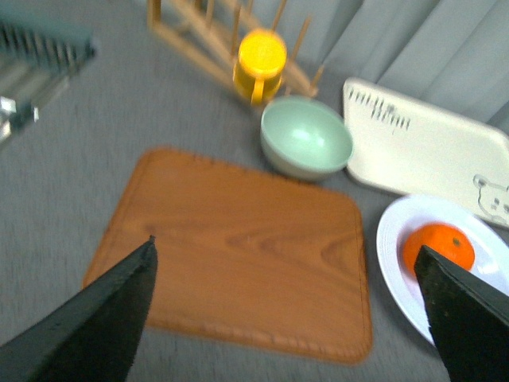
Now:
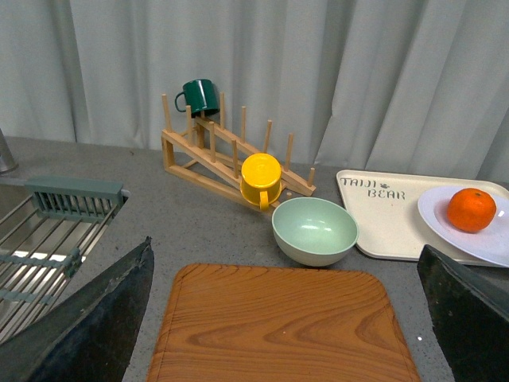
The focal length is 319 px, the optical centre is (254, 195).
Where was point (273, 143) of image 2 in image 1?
[284, 23]
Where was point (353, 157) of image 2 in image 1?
[368, 67]
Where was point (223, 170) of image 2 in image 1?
[217, 43]
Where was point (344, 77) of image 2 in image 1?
out of view
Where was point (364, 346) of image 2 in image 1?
[325, 268]
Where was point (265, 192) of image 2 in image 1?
[261, 83]
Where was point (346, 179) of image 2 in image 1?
[353, 90]
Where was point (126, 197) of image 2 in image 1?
[95, 50]
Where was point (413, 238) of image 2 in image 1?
[403, 172]
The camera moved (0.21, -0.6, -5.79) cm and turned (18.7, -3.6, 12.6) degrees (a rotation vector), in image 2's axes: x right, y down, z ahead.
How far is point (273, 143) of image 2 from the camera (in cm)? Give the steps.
Same point in image 1: (284, 23)
Lens distortion: small
With the camera's turn undone = (284, 23) rotated by (-18.7, 3.6, -12.6) degrees = (276, 136)
Disparity in y = 136 - 143 = -7 px, too small to triangulate
Depth ≈ 74.9 cm
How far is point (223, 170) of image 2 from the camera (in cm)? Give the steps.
Same point in image 1: (217, 43)
Lens distortion: small
With the camera's turn undone = (217, 43) rotated by (-18.7, 3.6, -12.6) degrees = (221, 165)
Disparity in y = 165 - 170 = -5 px, too small to triangulate
Depth ≈ 62.0 cm
